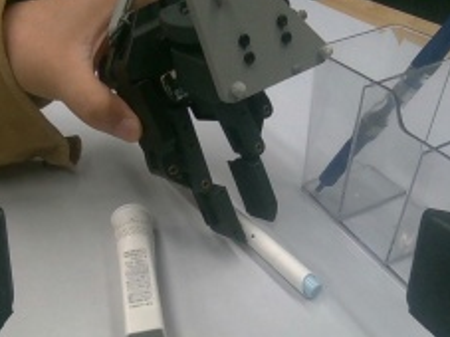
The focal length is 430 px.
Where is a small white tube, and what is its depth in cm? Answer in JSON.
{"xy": [131, 221], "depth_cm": 26.3}
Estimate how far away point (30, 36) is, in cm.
24.7
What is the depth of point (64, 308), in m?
0.249
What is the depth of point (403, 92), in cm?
23.0
